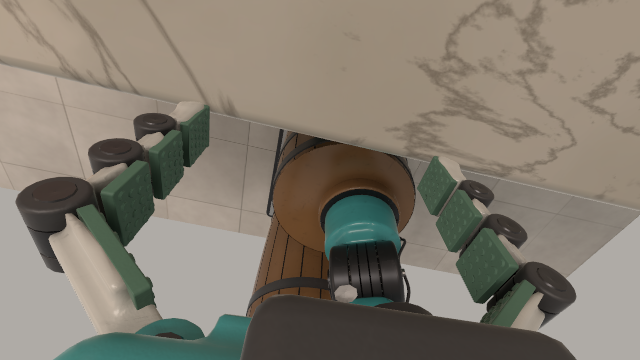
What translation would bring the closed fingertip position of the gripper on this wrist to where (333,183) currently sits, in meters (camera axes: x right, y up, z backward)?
(0.031, -0.024, -0.524)

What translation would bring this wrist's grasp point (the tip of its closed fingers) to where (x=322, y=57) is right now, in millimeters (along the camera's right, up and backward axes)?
(1, 111, -143)

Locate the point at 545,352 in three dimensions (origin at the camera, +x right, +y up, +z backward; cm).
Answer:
(2.1, -1.6, -2.6)

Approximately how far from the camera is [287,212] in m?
0.729

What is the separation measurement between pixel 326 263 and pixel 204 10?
0.723m

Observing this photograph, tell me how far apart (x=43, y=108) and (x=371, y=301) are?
1.801 m

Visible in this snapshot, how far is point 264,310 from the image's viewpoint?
0.024 meters

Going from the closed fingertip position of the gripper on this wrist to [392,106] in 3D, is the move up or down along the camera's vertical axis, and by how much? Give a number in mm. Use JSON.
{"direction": "up", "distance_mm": 67}

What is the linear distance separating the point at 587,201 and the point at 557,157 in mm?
1731

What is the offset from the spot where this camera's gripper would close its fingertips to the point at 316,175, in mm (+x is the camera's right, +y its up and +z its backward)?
(-9, -5, -513)

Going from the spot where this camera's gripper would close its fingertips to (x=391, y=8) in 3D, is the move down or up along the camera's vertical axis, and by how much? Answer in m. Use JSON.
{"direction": "up", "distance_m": 0.146}

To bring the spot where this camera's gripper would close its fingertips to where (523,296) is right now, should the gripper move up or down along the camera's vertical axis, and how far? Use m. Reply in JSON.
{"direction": "down", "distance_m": 0.049}

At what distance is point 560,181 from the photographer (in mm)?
365

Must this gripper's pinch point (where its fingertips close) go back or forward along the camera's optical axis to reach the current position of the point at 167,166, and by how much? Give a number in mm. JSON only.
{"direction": "back", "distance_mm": 45}

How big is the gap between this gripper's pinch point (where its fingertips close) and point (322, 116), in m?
0.188

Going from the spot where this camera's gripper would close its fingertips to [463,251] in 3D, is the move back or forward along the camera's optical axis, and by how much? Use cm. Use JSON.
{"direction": "back", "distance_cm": 2.9}

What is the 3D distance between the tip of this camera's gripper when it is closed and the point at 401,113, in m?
0.205

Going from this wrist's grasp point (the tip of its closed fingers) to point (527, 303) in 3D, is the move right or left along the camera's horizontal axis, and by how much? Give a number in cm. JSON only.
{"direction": "right", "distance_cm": 5.7}

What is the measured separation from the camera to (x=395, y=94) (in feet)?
1.017

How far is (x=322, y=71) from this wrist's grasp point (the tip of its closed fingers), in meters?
0.181
